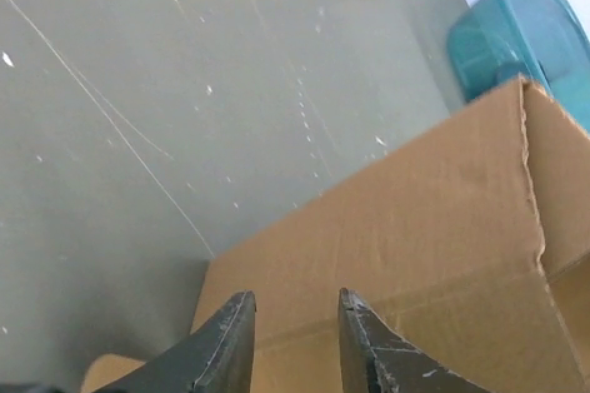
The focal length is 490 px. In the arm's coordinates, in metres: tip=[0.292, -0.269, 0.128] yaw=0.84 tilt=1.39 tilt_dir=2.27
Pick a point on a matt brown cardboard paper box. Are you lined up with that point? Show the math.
Matt brown cardboard paper box: pixel (475, 235)
Spot straight below the gripper: (149, 367)
Gap right in the picture ≈ 0.025 m
Gap up in the picture ≈ 0.011 m
Picture right, in the arm's axes = (cos(yaw), sin(yaw)) = (cos(0.84), sin(0.84)) = (0.667, 0.745)
Picture up, in the arm's axes = (-sin(yaw), cos(yaw)) = (-0.745, 0.667)
Move = gap right × picture right + gap up × picture up = 0.025 × (0.667, 0.745) + 0.011 × (-0.745, 0.667) = (0.008, 0.026) m
New position = tip + move = (0.292, -0.269) + (0.008, 0.026) = (0.300, -0.243) m
Distance to move = √(0.008² + 0.026²) = 0.027 m
Lined up (within 0.02 m)? 0.027 ≥ 0.02, so no
